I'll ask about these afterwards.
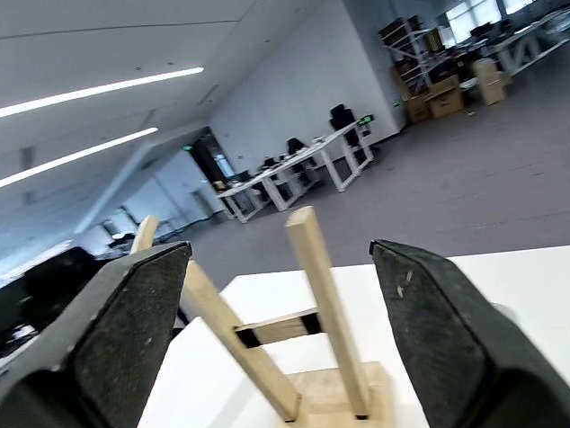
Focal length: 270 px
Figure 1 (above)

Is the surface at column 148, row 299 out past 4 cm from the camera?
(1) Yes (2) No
1

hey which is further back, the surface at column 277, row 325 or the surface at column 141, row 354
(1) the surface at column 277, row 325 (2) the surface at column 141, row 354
1

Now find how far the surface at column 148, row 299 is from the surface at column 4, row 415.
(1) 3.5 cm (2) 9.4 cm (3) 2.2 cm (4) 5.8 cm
1

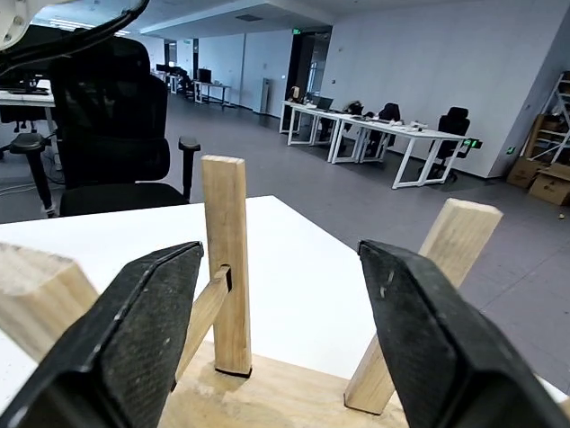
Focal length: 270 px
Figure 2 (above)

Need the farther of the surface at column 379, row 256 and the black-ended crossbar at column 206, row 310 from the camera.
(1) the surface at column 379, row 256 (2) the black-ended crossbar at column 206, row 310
2

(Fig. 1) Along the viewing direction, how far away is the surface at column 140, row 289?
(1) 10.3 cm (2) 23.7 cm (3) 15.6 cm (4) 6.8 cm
4

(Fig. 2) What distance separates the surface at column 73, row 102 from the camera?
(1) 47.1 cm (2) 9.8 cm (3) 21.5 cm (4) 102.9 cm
4

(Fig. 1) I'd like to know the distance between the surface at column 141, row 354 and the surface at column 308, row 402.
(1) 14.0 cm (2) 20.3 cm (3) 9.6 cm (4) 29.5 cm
4

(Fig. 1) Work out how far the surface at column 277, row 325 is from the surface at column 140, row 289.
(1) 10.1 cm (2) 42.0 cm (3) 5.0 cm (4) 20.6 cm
4

